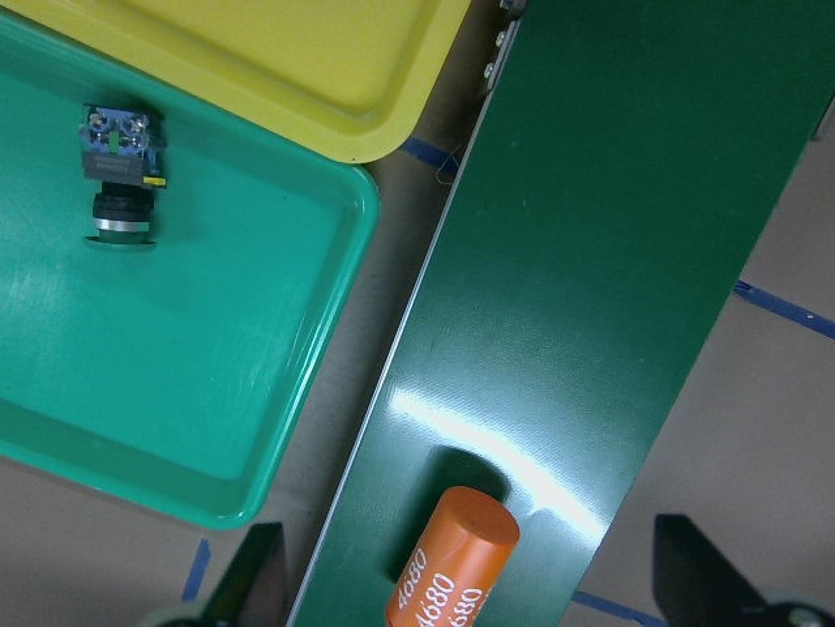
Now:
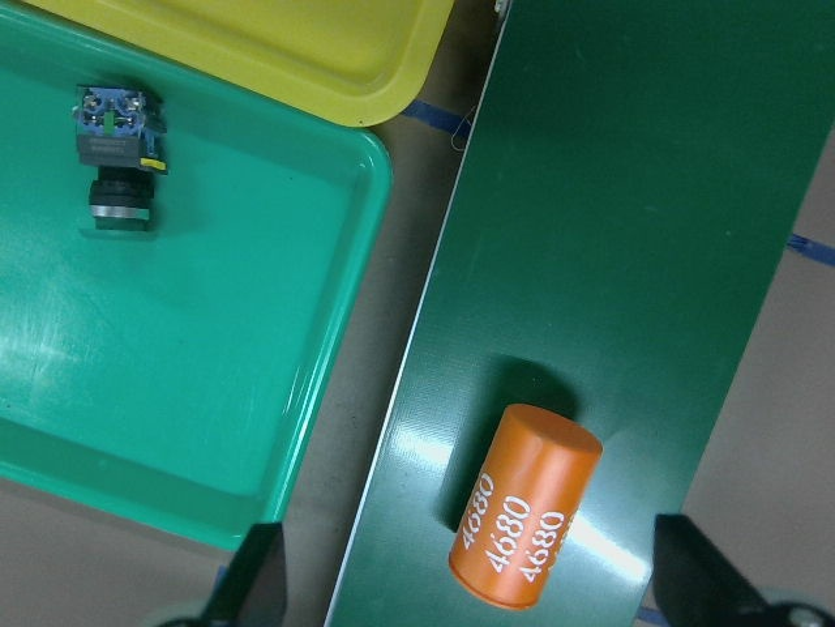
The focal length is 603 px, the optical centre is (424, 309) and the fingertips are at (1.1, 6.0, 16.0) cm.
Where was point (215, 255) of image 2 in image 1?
[210, 264]
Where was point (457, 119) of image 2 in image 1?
[443, 155]
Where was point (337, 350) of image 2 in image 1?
[320, 360]
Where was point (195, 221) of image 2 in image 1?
[191, 231]
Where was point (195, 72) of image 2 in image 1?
[197, 99]
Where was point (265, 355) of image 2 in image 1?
[253, 357]
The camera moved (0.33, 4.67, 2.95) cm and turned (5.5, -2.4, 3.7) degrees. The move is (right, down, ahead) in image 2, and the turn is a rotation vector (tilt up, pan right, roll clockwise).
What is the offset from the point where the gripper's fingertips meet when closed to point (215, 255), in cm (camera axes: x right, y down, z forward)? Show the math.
Same point in image 1: (210, 264)
Lens distortion: small
With the camera's turn undone = (210, 264) rotated by (-5.5, 2.4, -3.7) degrees = (238, 335)
Disparity in y = 335 − 255 = 80 px
Pixels from centre = 335 − 309 = 26 px
Depth = (focal length × move down − pixels from centre × move ahead) / disparity = (603 × 4.67 − 26 × 2.95) / 80 = (2816.01 − 76.7) / 80 = 2739.31 / 80 = 34.2 cm
Right of the camera = (x − centre x) × depth / focal length = (215 − 424) × 34.2 / 603 = -11.9 cm
Down from the camera = (y − centre y) × depth / focal length = (255 − 309) × 34.2 / 603 = -3.1 cm
Offset = (right, down, depth) − fingertips = (-11.9, -3.1, 34.2) − (1.1, 6.0, 16.0) = (-13.0, -9.1, 18.2) cm
Is that point where the fingertips would close? no
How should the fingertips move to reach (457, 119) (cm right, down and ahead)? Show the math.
Same point in image 1: (443, 155)
Lens distortion: small
With the camera's turn undone = (443, 155) rotated by (-5.5, 2.4, -3.7) degrees = (460, 213)
Disparity in y = 213 − 119 = 94 px
Pixels from centre = 213 − 309 = -96 px
Depth = (focal length × move down − pixels from centre × move ahead) / disparity = (603 × 4.67 − (-96) × 2.95) / 94 = (2816.01 − (-283.2)) / 94 = 3099.21 / 94 = 33.0 cm
Right of the camera = (x − centre x) × depth / focal length = (457 − 424) × 33.0 / 603 = 1.8 cm
Down from the camera = (y − centre y) × depth / focal length = (119 − 309) × 33.0 / 603 = -10.4 cm
Offset = (right, down, depth) − fingertips = (1.8, -10.4, 33.0) − (1.1, 6.0, 16.0) = (0.7, -16.4, 17.0) cm
Is that point where the fingertips would close? no
